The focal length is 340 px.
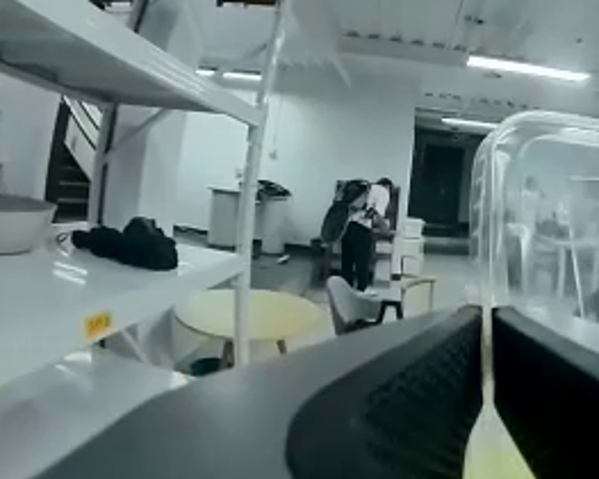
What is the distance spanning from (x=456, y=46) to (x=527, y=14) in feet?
3.535

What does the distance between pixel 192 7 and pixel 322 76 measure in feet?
12.395

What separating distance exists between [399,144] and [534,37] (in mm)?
2420

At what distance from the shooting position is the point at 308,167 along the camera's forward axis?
16.035 ft

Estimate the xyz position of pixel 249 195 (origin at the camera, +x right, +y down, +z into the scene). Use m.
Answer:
(-0.152, -0.129, 1.115)

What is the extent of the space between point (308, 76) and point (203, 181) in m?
2.075

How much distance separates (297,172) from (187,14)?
12.257ft

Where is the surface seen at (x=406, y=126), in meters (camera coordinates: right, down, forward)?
(1.388, -1.532, 4.452)

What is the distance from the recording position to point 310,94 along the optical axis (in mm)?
4752

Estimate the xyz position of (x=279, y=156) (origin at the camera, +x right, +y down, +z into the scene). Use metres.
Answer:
(-0.316, -1.124, 4.968)

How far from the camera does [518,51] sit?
8.856ft

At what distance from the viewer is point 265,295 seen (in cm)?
183.6

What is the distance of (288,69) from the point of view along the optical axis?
15.710 feet

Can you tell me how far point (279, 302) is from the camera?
1.743 metres

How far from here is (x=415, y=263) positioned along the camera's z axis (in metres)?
4.773

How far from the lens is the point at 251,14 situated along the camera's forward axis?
13.911ft

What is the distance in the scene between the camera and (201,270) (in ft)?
3.031

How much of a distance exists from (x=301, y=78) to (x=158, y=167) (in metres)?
3.979
